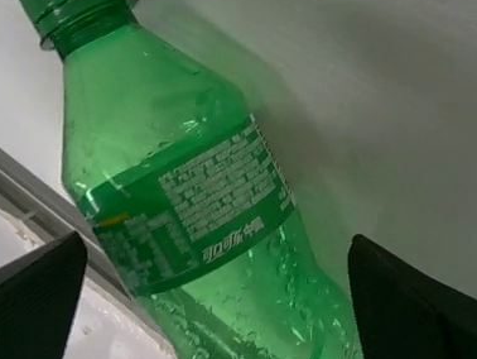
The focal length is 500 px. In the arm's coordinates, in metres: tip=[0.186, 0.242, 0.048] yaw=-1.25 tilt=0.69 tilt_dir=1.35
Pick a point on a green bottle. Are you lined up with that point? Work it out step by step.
Green bottle: pixel (173, 176)
Where the gripper would land if lowered vertically: (215, 246)
Offset right in the picture: about -0.006 m
Offset up in the picture: about 0.027 m
Picture right, in the arm's axes = (cos(yaw), sin(yaw)) = (cos(-1.25), sin(-1.25)) = (0.315, -0.949)
Picture up, in the arm's axes = (-sin(yaw), cos(yaw)) = (0.949, 0.315)
Move = offset right * picture right + offset up * picture up = -0.006 * (0.315, -0.949) + 0.027 * (0.949, 0.315) = (0.024, 0.014) m
Goal = tip + move = (0.186, 0.242) + (0.024, 0.014) = (0.210, 0.256) m
Distance to move = sqrt(0.024^2 + 0.014^2) = 0.028 m
Lined up (within 0.02 m)? 0.028 >= 0.02, so no
